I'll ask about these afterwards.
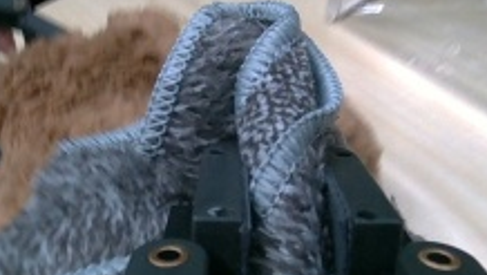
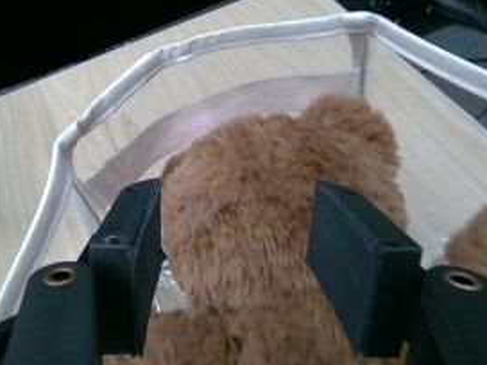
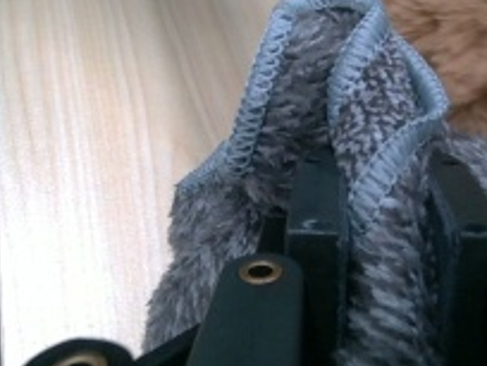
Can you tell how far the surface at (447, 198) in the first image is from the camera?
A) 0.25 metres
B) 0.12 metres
A) 0.25 metres
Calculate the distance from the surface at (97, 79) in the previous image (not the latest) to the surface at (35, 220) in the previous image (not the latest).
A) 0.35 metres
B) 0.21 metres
B) 0.21 metres
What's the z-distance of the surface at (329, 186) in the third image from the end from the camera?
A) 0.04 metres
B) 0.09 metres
B) 0.09 metres
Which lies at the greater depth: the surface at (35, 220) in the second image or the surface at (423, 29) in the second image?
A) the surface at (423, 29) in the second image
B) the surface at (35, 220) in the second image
A) the surface at (423, 29) in the second image
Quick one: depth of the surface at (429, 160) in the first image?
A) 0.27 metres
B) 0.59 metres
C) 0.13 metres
A) 0.27 metres
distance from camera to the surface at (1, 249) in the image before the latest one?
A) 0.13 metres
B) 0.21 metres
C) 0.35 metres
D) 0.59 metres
C) 0.35 metres
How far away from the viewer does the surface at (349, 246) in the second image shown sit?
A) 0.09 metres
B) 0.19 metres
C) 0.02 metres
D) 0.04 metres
A) 0.09 metres
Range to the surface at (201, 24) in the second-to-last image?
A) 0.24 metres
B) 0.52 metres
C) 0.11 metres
B) 0.52 metres
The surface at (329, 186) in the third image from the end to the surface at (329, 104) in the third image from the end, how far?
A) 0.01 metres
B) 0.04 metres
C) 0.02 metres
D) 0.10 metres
C) 0.02 metres
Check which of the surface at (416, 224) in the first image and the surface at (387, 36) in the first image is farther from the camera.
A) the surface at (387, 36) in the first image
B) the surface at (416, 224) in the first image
A) the surface at (387, 36) in the first image
